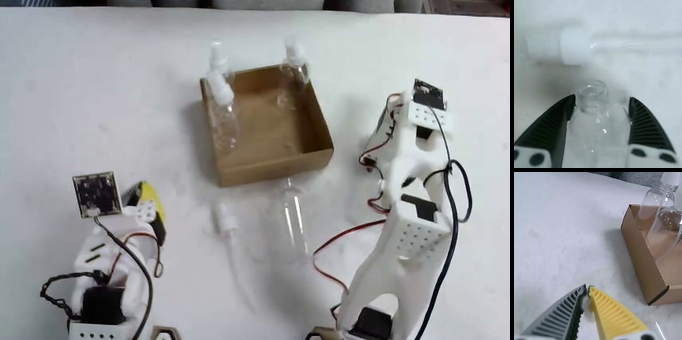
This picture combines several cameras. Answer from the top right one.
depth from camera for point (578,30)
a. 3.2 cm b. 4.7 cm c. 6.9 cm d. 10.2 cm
d. 10.2 cm

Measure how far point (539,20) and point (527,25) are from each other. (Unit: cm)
0.9 cm

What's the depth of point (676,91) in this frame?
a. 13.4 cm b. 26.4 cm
a. 13.4 cm

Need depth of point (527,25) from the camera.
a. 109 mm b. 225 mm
a. 109 mm

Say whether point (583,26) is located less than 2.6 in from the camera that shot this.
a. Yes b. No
b. No

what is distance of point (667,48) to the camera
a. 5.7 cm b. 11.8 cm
b. 11.8 cm

